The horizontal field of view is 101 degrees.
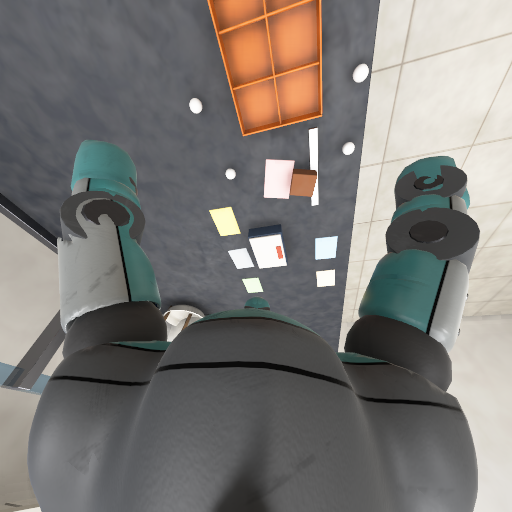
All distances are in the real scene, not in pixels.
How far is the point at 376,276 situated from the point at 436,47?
55.76 inches

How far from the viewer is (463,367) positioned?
2184 mm

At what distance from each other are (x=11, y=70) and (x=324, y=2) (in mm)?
510

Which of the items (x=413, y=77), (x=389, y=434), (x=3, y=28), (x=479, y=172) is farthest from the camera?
(x=479, y=172)

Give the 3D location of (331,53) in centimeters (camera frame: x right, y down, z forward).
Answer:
(11.4, -30.6, 31.5)

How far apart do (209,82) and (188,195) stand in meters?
0.232

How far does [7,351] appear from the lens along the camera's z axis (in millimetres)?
1480

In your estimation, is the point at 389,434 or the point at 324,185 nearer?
the point at 389,434

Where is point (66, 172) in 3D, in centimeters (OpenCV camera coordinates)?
(-43.9, -19.3, 48.2)

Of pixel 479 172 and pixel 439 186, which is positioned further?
pixel 479 172

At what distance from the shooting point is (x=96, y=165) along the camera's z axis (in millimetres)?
79

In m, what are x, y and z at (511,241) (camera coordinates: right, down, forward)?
(1.999, -0.113, 1.629)

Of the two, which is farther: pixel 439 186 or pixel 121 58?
pixel 121 58

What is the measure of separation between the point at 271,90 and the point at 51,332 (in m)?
0.813

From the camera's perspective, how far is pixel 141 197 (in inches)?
20.51

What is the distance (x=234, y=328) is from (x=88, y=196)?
0.232 ft

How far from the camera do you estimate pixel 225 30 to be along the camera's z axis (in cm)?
28.6

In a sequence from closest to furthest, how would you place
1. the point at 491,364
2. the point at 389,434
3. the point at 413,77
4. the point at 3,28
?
the point at 389,434 → the point at 3,28 → the point at 413,77 → the point at 491,364

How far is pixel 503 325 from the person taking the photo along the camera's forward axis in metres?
2.346

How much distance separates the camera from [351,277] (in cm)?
206.8

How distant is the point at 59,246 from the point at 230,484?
7.5cm

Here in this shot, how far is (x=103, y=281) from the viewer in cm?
5.6

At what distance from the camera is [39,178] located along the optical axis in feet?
1.632
